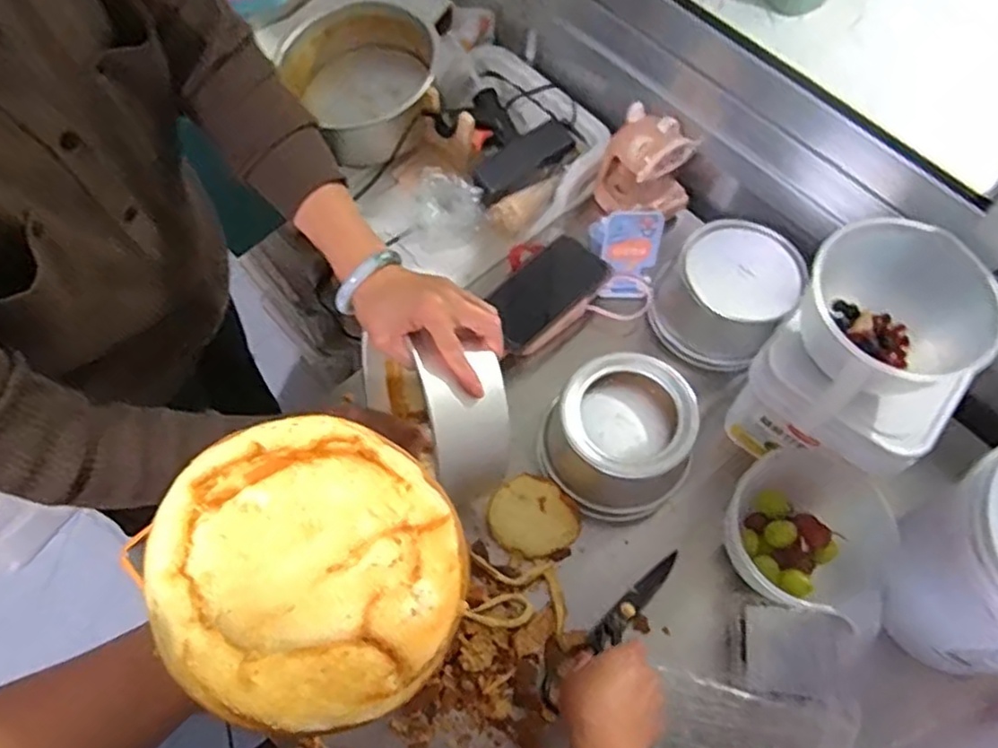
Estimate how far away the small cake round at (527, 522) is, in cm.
72.6
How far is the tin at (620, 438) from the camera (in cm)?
71.4
